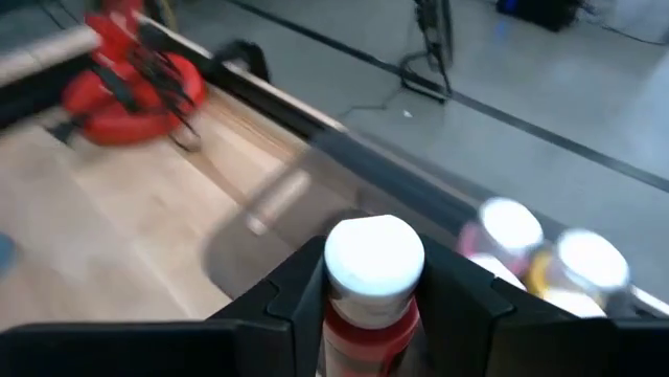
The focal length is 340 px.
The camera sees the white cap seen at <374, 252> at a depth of 8.8 cm.
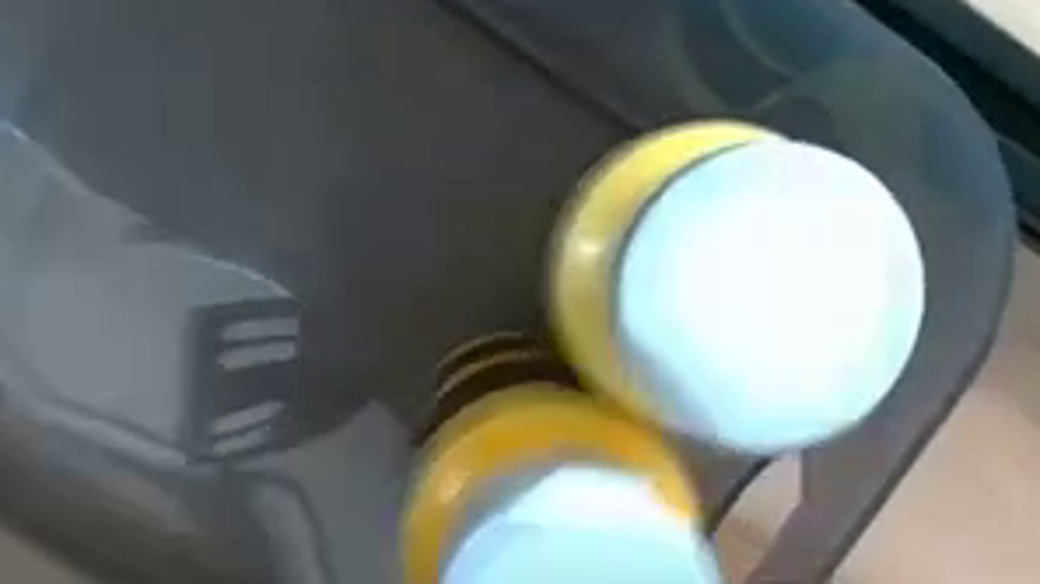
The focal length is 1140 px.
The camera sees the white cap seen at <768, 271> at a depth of 10.0 cm.
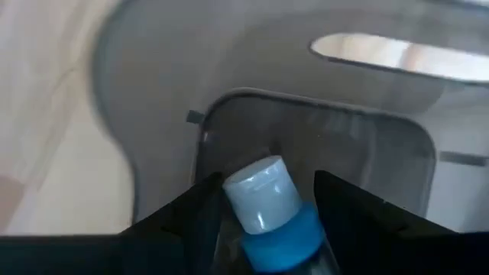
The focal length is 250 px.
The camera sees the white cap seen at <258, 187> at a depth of 9.4 cm.
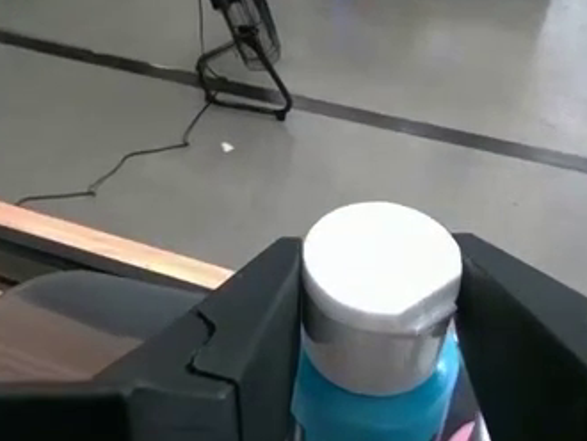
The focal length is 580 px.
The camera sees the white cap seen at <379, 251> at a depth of 9.8 cm.
